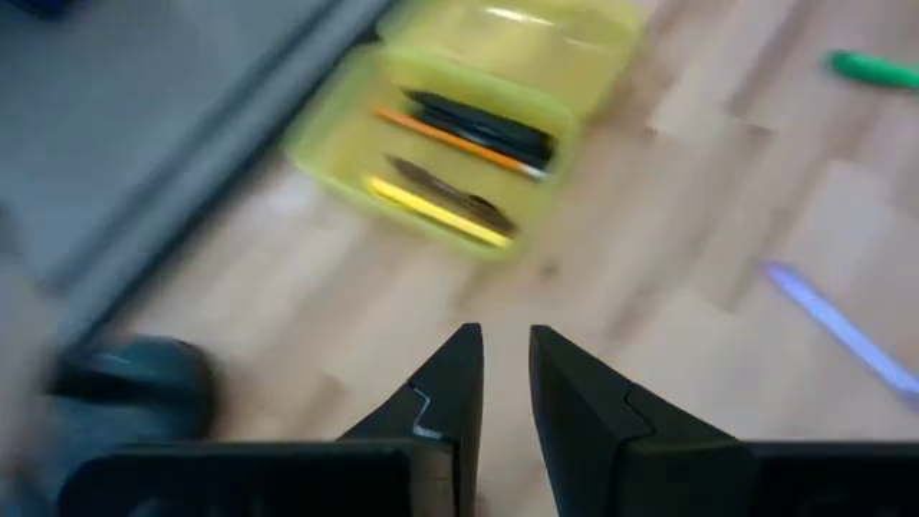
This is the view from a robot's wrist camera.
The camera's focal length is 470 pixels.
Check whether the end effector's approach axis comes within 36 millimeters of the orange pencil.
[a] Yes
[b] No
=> b
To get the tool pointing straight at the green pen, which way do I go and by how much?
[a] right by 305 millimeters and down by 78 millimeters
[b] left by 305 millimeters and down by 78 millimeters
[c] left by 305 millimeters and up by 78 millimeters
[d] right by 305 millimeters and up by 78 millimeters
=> d
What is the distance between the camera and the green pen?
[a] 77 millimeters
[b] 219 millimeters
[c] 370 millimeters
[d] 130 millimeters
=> c
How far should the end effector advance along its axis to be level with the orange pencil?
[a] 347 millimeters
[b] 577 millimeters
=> a
